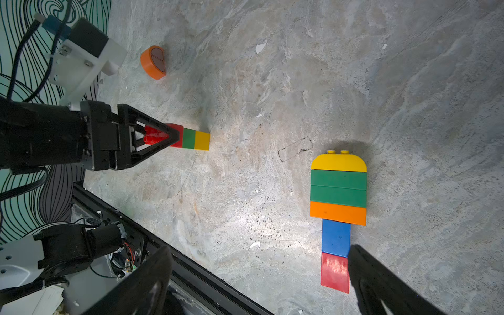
Are my finger tips less than 7 centimeters off from the blue oblong lego brick at (335, 230)? Format: JSON
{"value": false}

With a tolerance of 4.2 centimeters, is the gripper pointed at the green brick at (329, 178)? Format: JSON
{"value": false}

The green brick at (329, 178): how far in front of the fingers, along the direction the hand points (cm)? Format: JSON
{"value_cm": 12.7}

